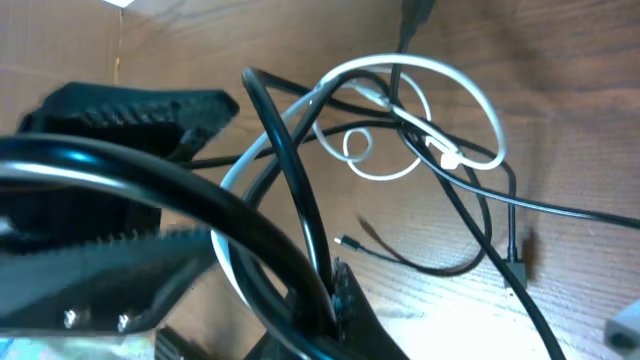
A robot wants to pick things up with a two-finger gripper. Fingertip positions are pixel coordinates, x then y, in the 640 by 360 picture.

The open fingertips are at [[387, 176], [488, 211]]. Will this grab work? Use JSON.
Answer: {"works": false, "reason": "misses"}

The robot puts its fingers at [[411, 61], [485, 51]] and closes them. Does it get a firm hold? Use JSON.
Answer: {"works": false, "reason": "finger_hits_object"}

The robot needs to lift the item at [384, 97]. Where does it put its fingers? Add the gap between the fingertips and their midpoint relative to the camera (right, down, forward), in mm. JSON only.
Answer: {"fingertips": [[358, 61], [442, 161]], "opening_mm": 88, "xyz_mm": [48, -44, 197]}

